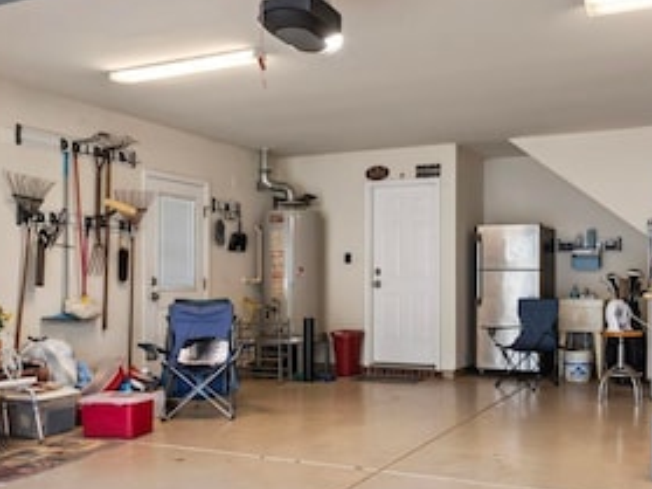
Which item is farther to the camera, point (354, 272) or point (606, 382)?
point (354, 272)

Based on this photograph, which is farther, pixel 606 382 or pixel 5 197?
pixel 606 382

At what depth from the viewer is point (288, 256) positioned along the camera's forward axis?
7949 millimetres

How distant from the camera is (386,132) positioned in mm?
7178

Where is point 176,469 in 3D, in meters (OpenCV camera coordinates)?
(-0.84, 1.28, 4.08)

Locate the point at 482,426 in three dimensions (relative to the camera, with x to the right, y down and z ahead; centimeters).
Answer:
(115, 133, 507)

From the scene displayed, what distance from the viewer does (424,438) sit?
15.5 ft

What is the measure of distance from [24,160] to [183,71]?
156 centimetres

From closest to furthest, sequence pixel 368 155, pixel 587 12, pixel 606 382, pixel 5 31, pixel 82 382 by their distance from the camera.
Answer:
1. pixel 587 12
2. pixel 5 31
3. pixel 82 382
4. pixel 606 382
5. pixel 368 155

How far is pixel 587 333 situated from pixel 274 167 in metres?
4.04

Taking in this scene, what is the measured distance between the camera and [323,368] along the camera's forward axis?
7755 mm

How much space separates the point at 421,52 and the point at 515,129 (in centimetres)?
256

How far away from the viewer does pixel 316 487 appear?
3.65 m

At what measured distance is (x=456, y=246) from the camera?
300 inches

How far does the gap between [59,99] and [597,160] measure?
16.0 feet

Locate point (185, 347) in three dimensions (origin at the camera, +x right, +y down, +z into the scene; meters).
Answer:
(-1.09, 0.83, 5.76)

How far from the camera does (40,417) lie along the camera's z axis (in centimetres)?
491

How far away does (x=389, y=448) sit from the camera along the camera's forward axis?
448 cm

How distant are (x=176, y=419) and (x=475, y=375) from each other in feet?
11.7

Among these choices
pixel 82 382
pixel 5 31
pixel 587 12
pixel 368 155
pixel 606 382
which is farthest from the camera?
pixel 368 155

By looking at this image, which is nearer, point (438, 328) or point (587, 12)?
point (587, 12)

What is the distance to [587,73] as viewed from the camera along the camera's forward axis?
4998 millimetres

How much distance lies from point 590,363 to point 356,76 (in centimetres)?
407
